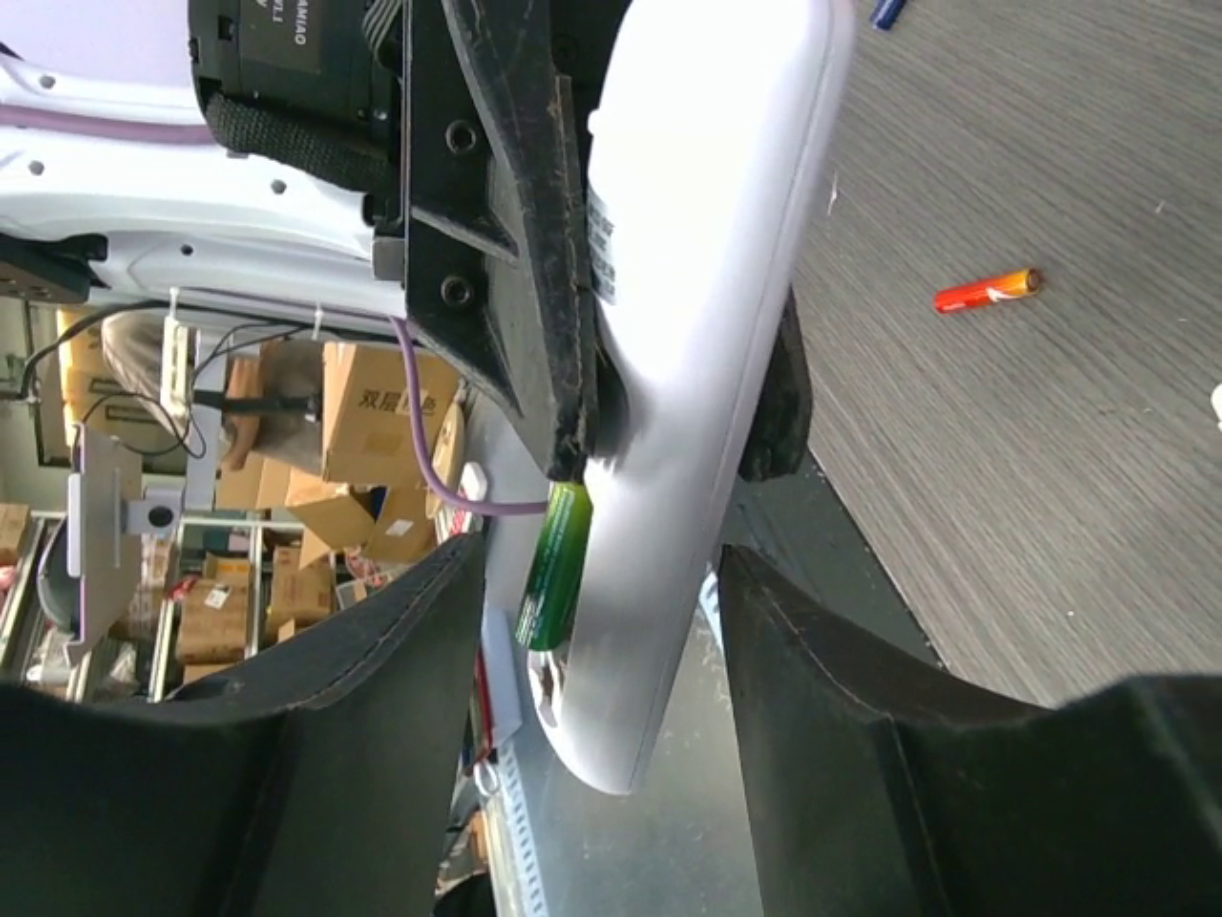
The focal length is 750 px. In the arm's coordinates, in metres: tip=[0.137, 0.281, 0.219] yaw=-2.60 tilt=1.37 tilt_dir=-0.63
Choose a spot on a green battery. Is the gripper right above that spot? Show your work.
Green battery: pixel (554, 564)
Where the gripper would land: (1157, 591)
Error right in the picture ~ 0.009 m (measured in the arm's xy plane; from this camera angle, the point appears left of the landing spot)
Error up in the picture ~ -0.005 m (measured in the arm's xy plane; from this camera angle, the point appears above the landing spot)
Picture right, in the arm's axes = (cos(yaw), sin(yaw)) = (cos(-2.60), sin(-2.60)) = (-0.857, -0.516)
Picture up, in the arm's axes = (-sin(yaw), cos(yaw)) = (0.516, -0.857)
Move = error right * picture right + error up * picture up = 0.009 * (-0.857, -0.516) + (-0.005) * (0.516, -0.857) = (-0.010, 0.000) m
New position = tip + move = (0.137, 0.281) + (-0.010, 0.000) = (0.127, 0.281) m
Length of the move = sqrt((-0.010)**2 + 0.000**2) = 0.010 m
Lined up (within 0.02 m)? 0.010 < 0.02, so yes
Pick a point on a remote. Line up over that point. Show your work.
Remote: pixel (707, 289)
Where the gripper would land: (1157, 591)
Error right in the picture ~ 0.065 m (measured in the arm's xy plane; from this camera angle, the point appears left of the landing spot)
Error up in the picture ~ 0.023 m
Picture right, in the arm's axes = (cos(yaw), sin(yaw)) = (cos(-2.60), sin(-2.60)) = (-0.857, -0.516)
Picture up, in the arm's axes = (-sin(yaw), cos(yaw)) = (0.516, -0.857)
Move = error right * picture right + error up * picture up = 0.065 * (-0.857, -0.516) + 0.023 * (0.516, -0.857) = (-0.044, -0.053) m
New position = tip + move = (0.137, 0.281) + (-0.044, -0.053) = (0.093, 0.228) m
Length of the move = sqrt((-0.044)**2 + (-0.053)**2) = 0.069 m
Lined up to begin with (within 0.02 m)? 0.069 >= 0.02, so no
